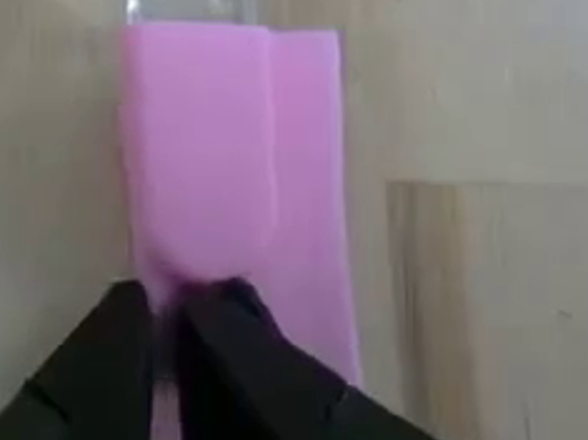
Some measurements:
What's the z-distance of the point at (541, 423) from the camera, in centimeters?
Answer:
About 9.6 centimeters from the camera.
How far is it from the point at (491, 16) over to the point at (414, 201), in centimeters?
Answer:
About 2.5 centimeters apart.
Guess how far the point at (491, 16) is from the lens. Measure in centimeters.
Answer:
Roughly 10.3 centimeters from the viewpoint.
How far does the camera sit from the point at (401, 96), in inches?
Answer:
The point at (401, 96) sits about 3.9 inches away.
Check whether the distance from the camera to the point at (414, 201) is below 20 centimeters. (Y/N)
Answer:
Y
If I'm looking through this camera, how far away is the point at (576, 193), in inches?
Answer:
Looks like 4.0 inches.
